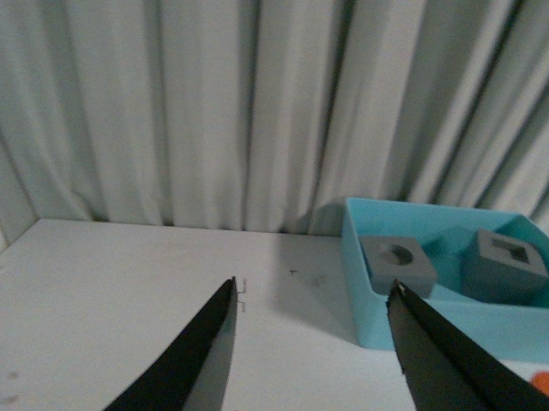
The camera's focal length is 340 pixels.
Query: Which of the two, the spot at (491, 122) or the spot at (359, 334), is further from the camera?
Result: Between the spot at (491, 122) and the spot at (359, 334), the more distant from the lens is the spot at (491, 122).
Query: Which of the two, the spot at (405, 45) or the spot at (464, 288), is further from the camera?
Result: Between the spot at (405, 45) and the spot at (464, 288), the more distant from the lens is the spot at (464, 288).
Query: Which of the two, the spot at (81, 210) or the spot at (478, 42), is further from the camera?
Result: Between the spot at (81, 210) and the spot at (478, 42), the more distant from the lens is the spot at (81, 210).
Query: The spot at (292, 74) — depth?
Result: The depth of the spot at (292, 74) is 48.1 centimetres.
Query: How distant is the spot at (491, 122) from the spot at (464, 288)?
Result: In the real scene, the spot at (464, 288) and the spot at (491, 122) are separated by 26.4 centimetres, point to point.
